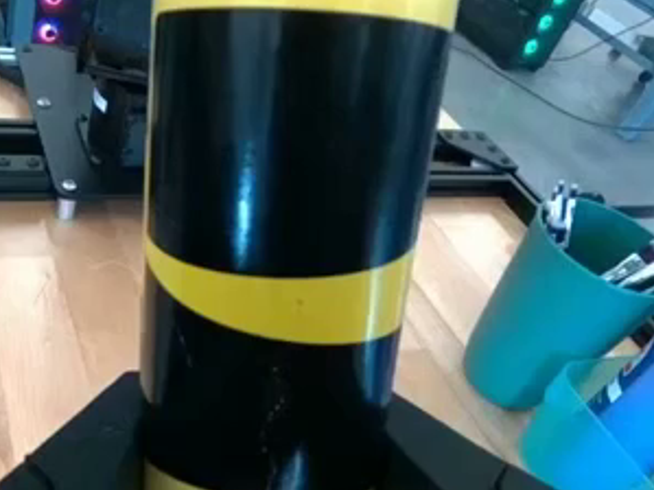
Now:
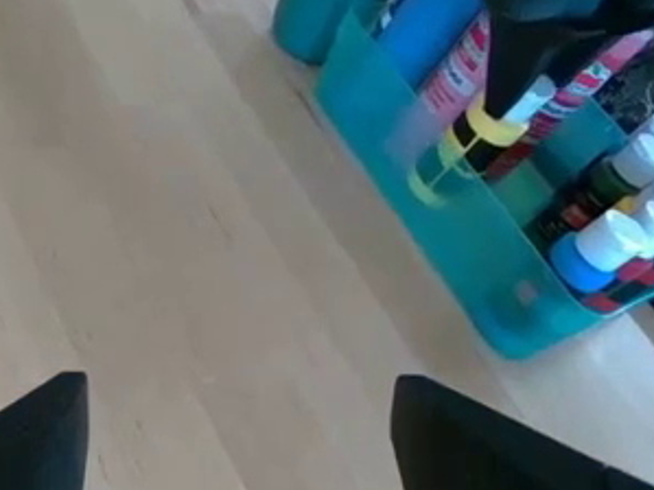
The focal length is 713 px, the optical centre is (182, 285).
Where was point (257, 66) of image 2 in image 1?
[446, 416]
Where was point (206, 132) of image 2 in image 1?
out of view
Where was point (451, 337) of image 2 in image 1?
out of view
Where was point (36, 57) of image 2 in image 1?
hidden
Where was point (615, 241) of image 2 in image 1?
out of view
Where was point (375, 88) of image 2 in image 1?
[600, 470]
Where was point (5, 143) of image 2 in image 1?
out of view
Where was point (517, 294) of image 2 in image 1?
out of view
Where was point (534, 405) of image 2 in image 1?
out of view
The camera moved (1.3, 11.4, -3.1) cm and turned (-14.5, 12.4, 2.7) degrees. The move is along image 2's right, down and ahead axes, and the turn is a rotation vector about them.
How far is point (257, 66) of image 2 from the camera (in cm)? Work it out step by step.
In image 1: (446, 416)
Lens distortion: small
Without the rotation = (446, 416) rotated by (14.5, -12.4, -2.7) degrees = (280, 223)
Disparity in y = 223 − 66 = 157 px
Pixels from centre = 223 − 285 = -62 px
Depth = (focal length × move down − pixels from centre × move ahead) / disparity = (713 × 11.4 − (-62) × (-3.1)) / 157 = (8128.2 − 192.2) / 157 = 7936 / 157 = 50.5 cm
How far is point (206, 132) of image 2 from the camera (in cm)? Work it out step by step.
In image 1: out of view, so can't triangulate
Estimated depth ≈ 44.6 cm
